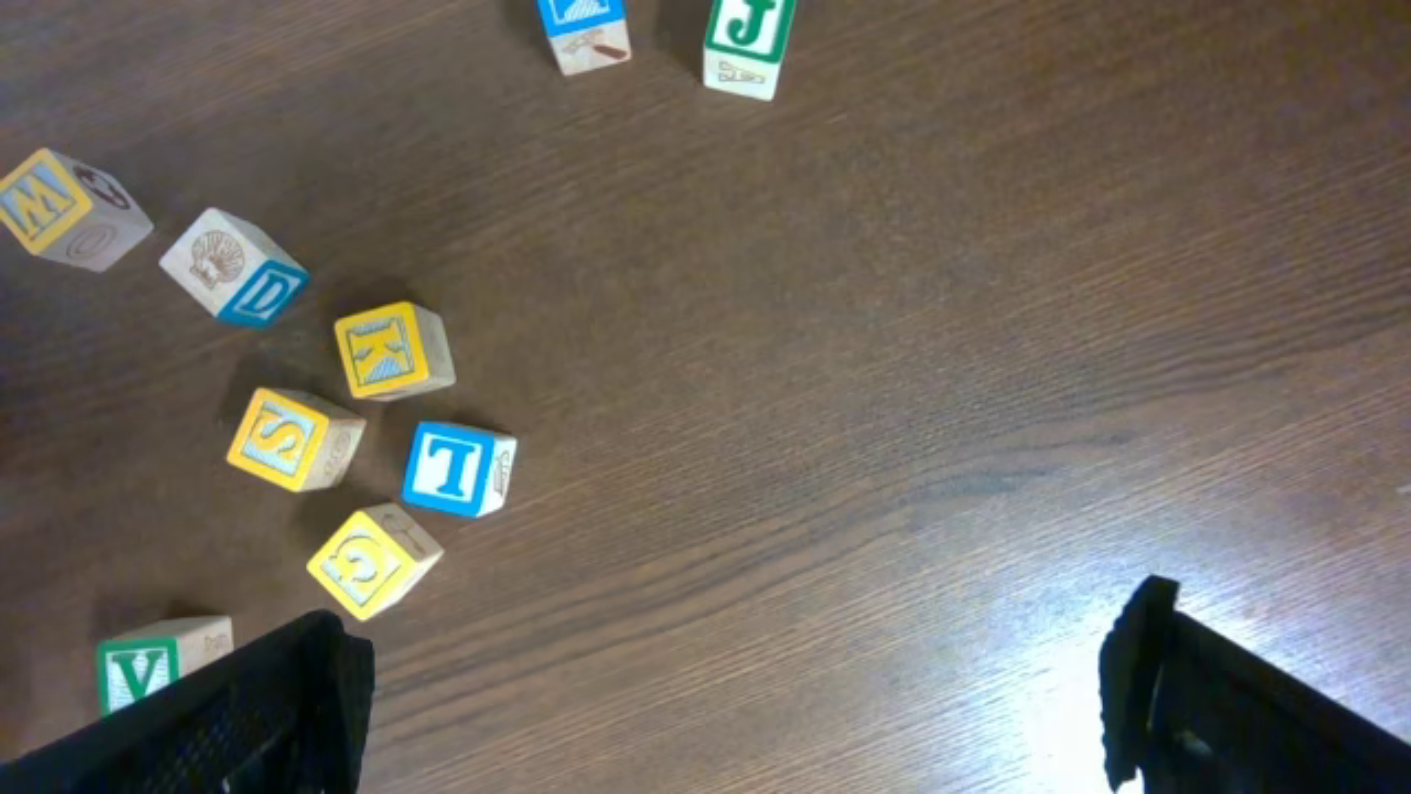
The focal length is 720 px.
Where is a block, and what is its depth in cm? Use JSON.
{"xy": [243, 276], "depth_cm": 26.6}
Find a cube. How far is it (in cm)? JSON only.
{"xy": [296, 437], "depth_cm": 26.4}
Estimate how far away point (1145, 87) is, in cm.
30.0
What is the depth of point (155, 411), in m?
0.296
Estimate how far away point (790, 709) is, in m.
0.289
